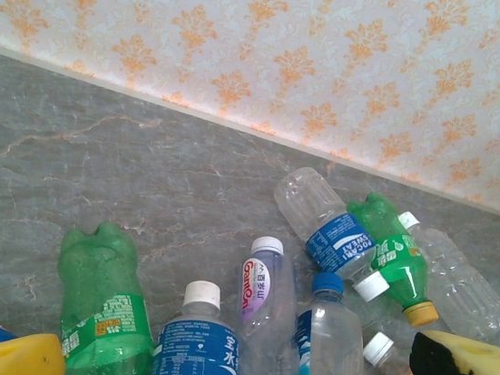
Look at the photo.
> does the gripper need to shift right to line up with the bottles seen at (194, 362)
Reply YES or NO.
NO
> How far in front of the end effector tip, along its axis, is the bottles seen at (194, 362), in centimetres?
around 10 centimetres
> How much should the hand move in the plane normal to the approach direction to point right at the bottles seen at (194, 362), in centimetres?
left 3 centimetres, down 12 centimetres
